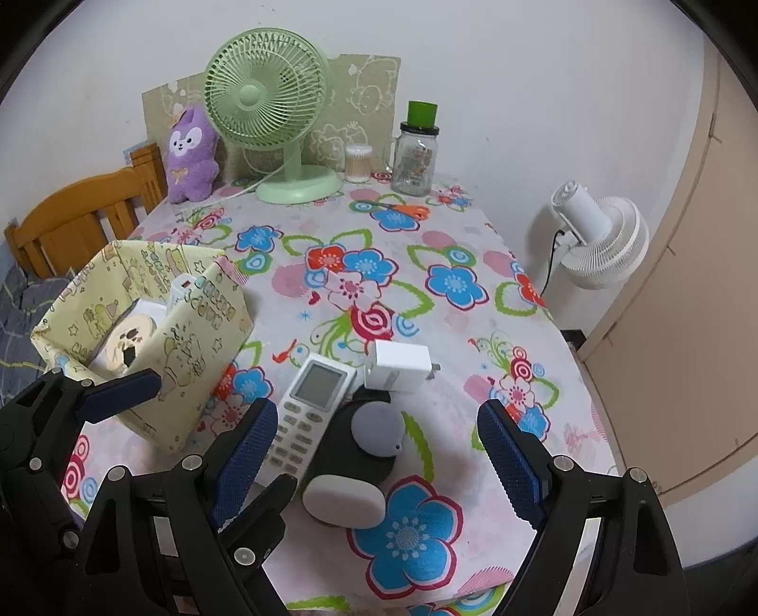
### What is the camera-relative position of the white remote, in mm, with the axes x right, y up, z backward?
(-49, -68, -207)

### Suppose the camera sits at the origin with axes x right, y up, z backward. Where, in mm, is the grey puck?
(0, -74, -197)

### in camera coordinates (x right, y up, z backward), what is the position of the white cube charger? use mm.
(18, -33, -217)

